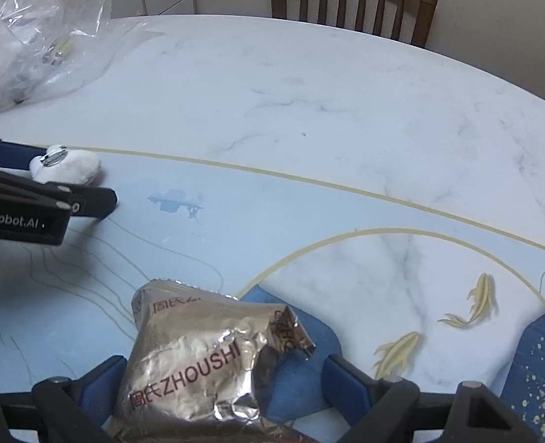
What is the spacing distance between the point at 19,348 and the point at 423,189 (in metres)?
0.270

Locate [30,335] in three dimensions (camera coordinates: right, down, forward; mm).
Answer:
(-129, 57, 157)

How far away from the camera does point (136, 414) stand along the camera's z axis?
10.0 cm

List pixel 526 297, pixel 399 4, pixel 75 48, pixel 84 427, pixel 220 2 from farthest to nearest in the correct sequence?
pixel 220 2
pixel 399 4
pixel 75 48
pixel 526 297
pixel 84 427

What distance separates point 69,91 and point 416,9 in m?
0.915

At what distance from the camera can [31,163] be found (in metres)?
0.213

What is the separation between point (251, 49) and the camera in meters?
0.368

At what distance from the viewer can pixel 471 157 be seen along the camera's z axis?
0.270m

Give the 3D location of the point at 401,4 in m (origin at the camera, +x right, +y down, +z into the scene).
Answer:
(0.371, -0.615, 0.845)

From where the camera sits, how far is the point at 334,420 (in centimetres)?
14.2

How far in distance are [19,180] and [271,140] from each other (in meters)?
0.173

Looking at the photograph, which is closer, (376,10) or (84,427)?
(84,427)

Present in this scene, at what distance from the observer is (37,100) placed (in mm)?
316

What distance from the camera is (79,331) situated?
0.530ft

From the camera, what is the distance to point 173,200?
222 millimetres

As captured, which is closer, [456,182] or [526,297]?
[526,297]

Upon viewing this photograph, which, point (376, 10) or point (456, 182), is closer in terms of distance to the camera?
point (456, 182)

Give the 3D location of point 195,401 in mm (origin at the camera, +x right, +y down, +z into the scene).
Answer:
(-23, 56, 102)

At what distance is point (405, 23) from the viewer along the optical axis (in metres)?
0.885

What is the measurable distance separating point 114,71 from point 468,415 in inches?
15.91

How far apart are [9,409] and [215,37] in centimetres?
42.5

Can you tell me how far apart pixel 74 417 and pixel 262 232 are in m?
0.155

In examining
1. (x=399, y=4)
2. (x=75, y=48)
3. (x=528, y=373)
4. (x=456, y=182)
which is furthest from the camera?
(x=399, y=4)
